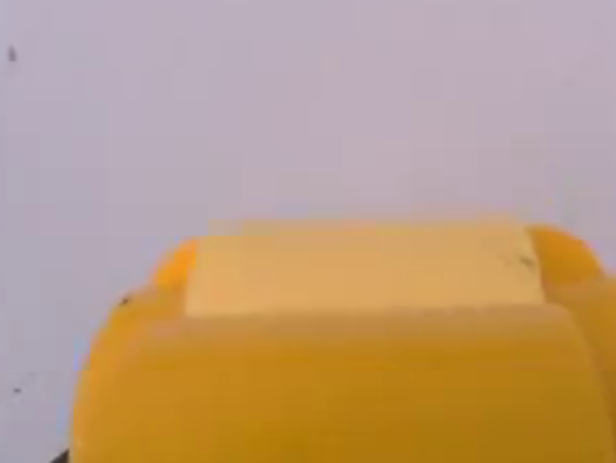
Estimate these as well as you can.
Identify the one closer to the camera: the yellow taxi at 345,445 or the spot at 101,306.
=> the yellow taxi at 345,445
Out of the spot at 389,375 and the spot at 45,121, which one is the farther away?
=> The spot at 45,121 is the more distant one.
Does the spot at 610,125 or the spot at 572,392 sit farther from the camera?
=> The spot at 610,125 lies farther out.
